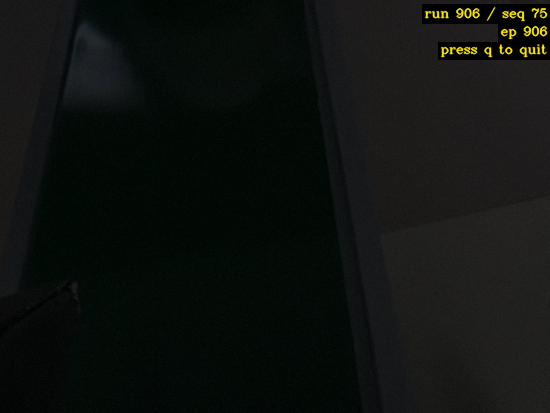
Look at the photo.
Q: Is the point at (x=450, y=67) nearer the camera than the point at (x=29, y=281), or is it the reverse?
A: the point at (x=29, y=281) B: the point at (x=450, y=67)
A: A
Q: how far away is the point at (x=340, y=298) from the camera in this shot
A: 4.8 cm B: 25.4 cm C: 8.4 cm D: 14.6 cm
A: D
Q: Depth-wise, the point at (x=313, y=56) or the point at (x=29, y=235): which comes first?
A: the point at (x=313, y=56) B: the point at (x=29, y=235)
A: B
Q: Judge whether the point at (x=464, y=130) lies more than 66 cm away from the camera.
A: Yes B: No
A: B
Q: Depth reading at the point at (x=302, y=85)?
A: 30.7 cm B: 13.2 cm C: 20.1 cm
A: C
